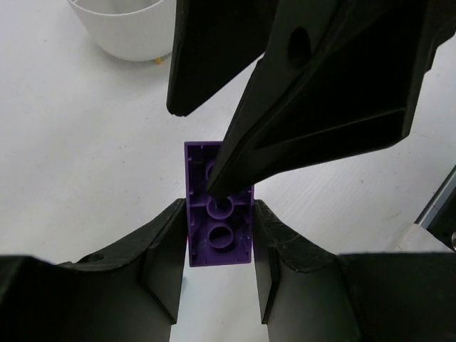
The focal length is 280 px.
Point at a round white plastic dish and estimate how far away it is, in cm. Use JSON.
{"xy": [133, 30], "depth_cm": 31.0}
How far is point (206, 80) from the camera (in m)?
0.14
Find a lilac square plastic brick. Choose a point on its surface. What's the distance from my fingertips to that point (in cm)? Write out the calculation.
Where the fingertips would meet: at (219, 205), depth ≈ 14.9 cm
Lilac square plastic brick: at (219, 222), depth ≈ 13.5 cm
Ahead = object depth - fingertip depth = 13.5 - 14.9 = -1.4 cm
Right of the fingertips ≈ 0.1 cm
Down from the fingertips ≈ 0.7 cm
Total distance = √(ahead² + right² + down²) = √((-1.4)² + 0.1² + 0.7²) = 1.6 cm
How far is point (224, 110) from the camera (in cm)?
36.4
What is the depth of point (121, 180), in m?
0.34
